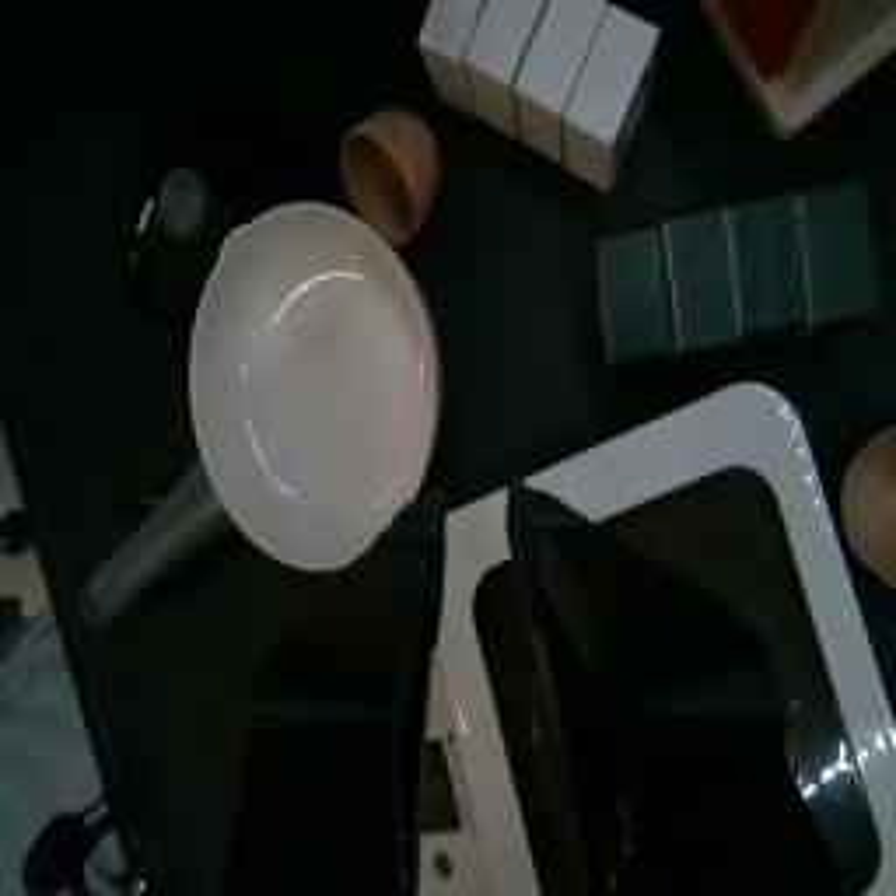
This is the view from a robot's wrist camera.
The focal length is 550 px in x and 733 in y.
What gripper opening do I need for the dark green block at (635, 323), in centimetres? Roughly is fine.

2cm

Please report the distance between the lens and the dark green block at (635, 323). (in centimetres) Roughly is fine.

20cm

